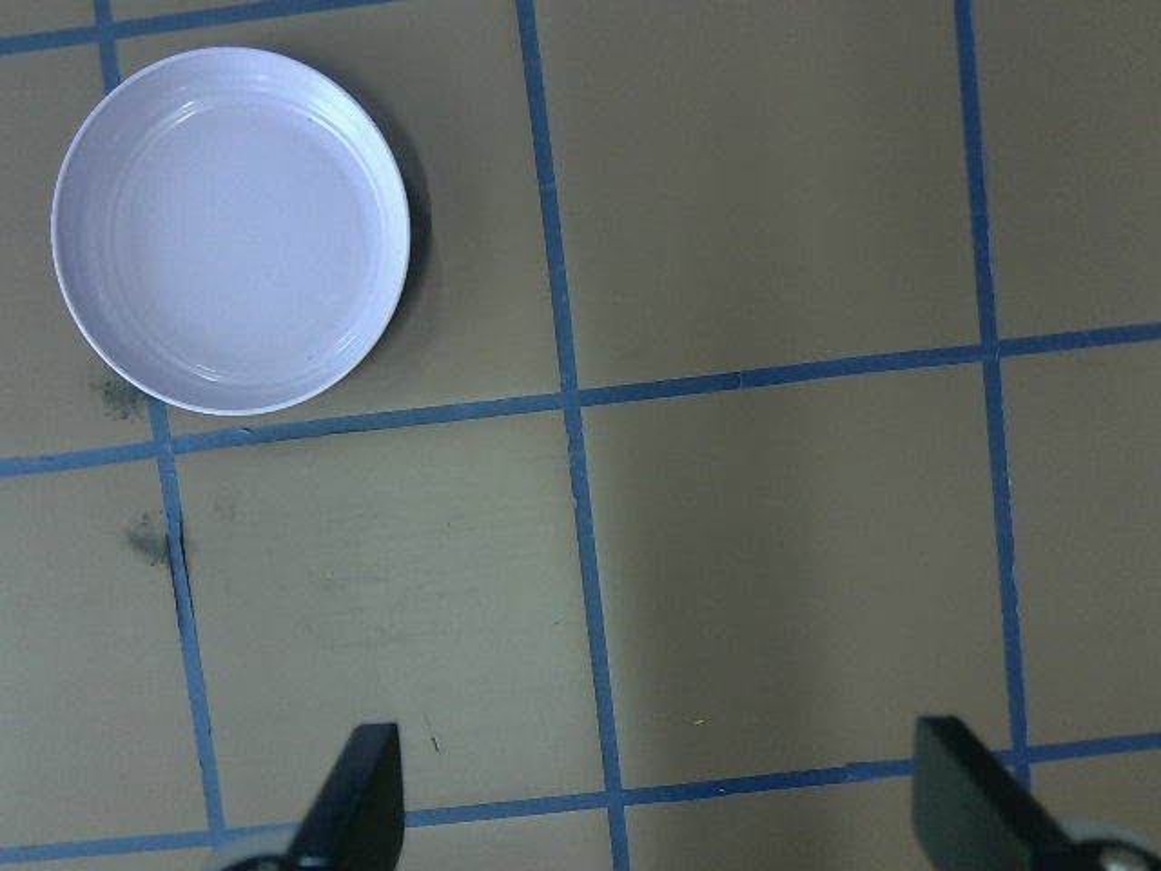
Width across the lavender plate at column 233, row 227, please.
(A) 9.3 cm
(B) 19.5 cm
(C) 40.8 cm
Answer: B
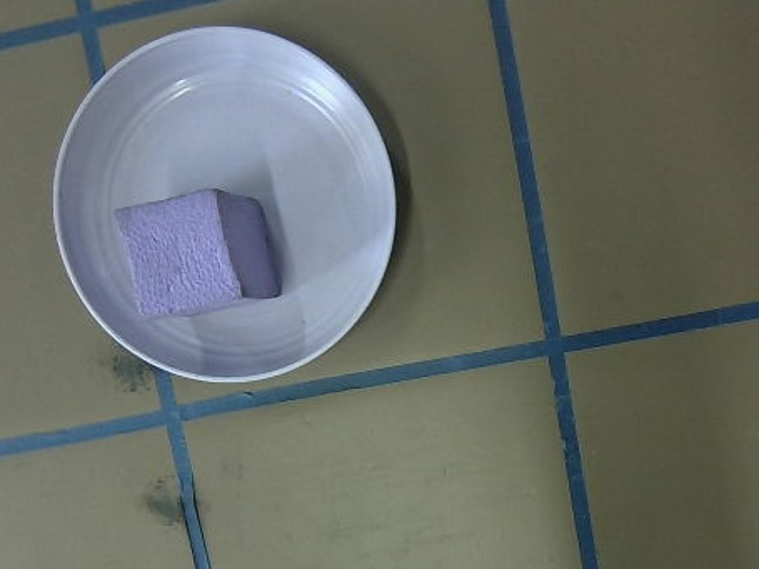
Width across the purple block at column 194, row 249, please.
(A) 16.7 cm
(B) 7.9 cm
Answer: B
